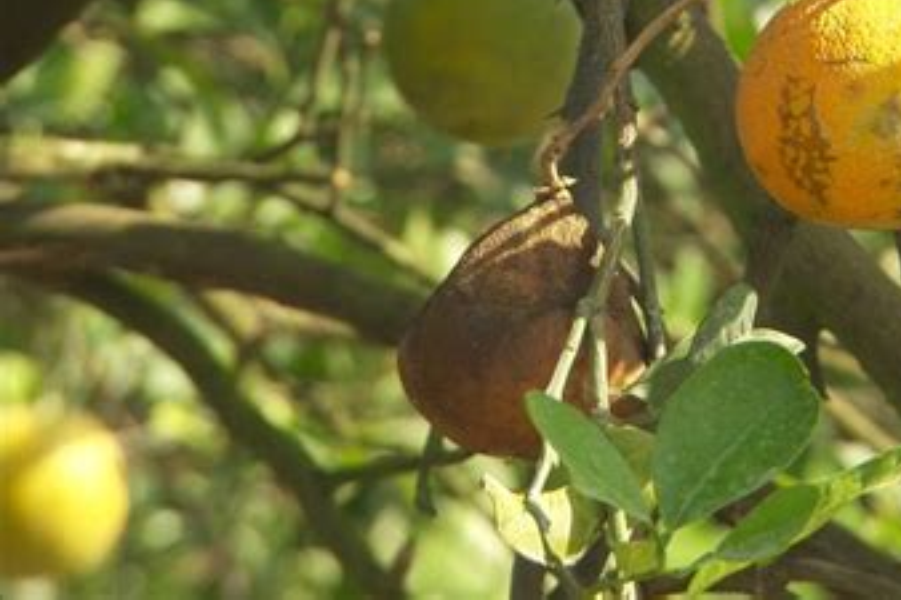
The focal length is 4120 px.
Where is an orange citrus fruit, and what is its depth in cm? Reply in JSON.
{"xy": [865, 105], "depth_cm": 101.1}
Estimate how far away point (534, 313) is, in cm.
104.2
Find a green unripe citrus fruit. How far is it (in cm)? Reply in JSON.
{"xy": [483, 36], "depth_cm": 158.3}
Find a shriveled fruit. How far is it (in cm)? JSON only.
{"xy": [513, 329], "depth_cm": 104.0}
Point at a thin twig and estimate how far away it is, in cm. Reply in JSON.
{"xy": [681, 9], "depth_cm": 104.5}
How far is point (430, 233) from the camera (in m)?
2.170
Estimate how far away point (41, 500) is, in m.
2.091
